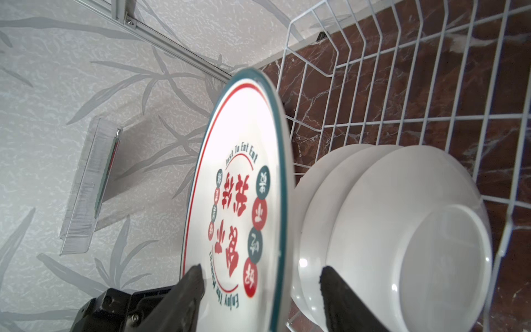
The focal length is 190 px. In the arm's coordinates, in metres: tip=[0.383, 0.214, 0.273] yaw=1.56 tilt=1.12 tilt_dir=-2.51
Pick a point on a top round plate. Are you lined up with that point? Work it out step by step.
Top round plate: pixel (236, 232)
Where the gripper would land, going straight down: (261, 273)
Error right in the image ~ -0.034 m
Error up in the image ~ 0.020 m
Image right, in the arm's axes = (cos(yaw), sin(yaw)) = (cos(1.56), sin(1.56)) = (0.011, 1.000)
Image up, in the arm's axes = (-sin(yaw), cos(yaw)) = (-1.000, 0.011)
Move = error right * image right + error up * image up = -0.034 * (0.011, 1.000) + 0.020 * (-1.000, 0.011) = (-0.020, -0.034) m
Goal = tip + move = (0.383, 0.214) + (-0.020, -0.034) = (0.363, 0.180) m
Distance to move = sqrt((-0.020)**2 + (-0.034)**2) = 0.039 m
Lined up (within 0.02 m)? 0.039 >= 0.02, so no
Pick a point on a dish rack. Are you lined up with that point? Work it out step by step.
Dish rack: pixel (397, 47)
Where the gripper would land, going straight down: (261, 273)
Error right in the image ~ 0.053 m
Error up in the image ~ 0.289 m
Image right, in the arm's axes = (cos(yaw), sin(yaw)) = (cos(1.56), sin(1.56)) = (0.011, 1.000)
Image up, in the arm's axes = (-sin(yaw), cos(yaw)) = (-1.000, 0.011)
Move = error right * image right + error up * image up = 0.053 * (0.011, 1.000) + 0.289 * (-1.000, 0.011) = (-0.288, 0.056) m
Goal = tip + move = (0.383, 0.214) + (-0.288, 0.056) = (0.095, 0.270) m
Distance to move = sqrt((-0.288)**2 + 0.056**2) = 0.293 m
Lined up (within 0.02 m)? 0.293 >= 0.02, so no
